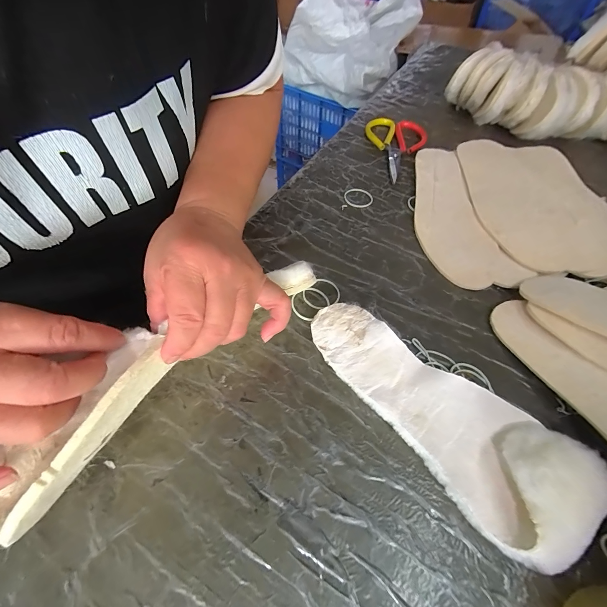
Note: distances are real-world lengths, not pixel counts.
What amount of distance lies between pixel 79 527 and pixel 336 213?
40.1cm

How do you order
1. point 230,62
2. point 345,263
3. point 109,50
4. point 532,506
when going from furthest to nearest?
point 345,263, point 230,62, point 532,506, point 109,50

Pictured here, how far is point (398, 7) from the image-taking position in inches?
38.70

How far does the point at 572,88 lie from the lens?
18.17 inches

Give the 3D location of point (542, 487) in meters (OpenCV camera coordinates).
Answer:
(0.155, 0.119, 0.191)

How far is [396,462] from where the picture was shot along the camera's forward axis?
240 mm

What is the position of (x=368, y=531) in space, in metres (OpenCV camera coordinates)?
(0.047, 0.165, 0.214)

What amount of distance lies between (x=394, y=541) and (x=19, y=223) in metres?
0.333

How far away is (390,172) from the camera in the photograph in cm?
46.8

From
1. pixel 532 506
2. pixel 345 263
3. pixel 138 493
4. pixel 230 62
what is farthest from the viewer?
pixel 345 263

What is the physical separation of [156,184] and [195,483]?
23.5cm

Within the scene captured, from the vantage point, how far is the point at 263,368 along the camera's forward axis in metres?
0.280

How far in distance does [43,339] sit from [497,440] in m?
0.317

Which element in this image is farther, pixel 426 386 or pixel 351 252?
pixel 351 252

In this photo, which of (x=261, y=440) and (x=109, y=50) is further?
(x=261, y=440)

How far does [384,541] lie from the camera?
0.691ft

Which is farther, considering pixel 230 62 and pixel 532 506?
pixel 230 62

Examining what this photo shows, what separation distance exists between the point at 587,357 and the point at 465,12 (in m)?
2.515

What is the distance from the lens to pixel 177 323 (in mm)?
183

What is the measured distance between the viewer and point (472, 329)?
318 millimetres

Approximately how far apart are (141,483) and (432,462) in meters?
0.221

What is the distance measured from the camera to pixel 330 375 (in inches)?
11.05

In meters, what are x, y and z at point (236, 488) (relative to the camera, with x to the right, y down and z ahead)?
(-0.050, 0.140, 0.223)
